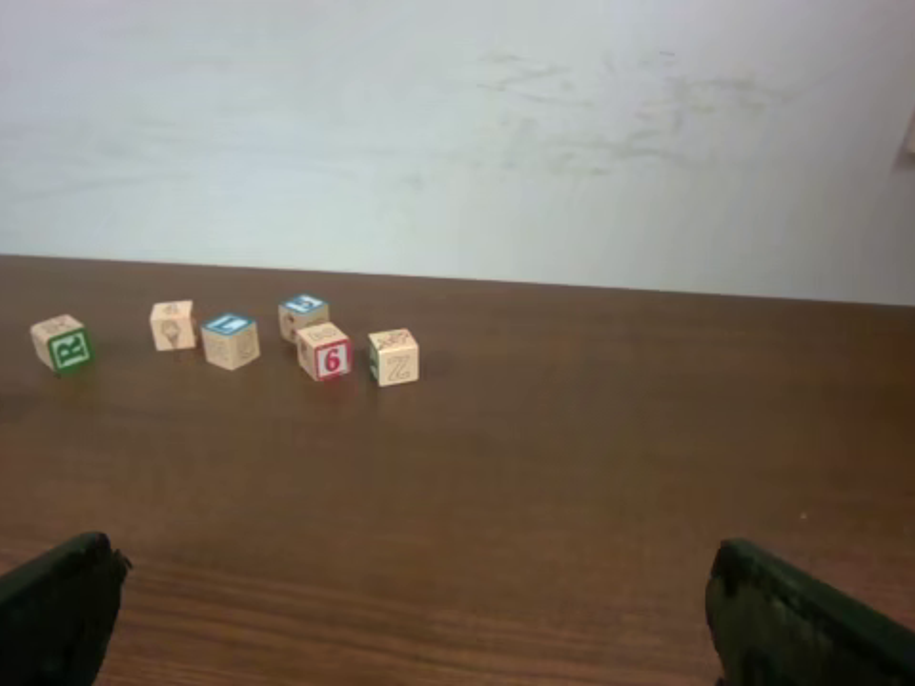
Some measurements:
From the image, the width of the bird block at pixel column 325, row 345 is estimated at 4 centimetres.
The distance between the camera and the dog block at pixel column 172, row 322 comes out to 49 centimetres.
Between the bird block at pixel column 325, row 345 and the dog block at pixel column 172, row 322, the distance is 13 centimetres.
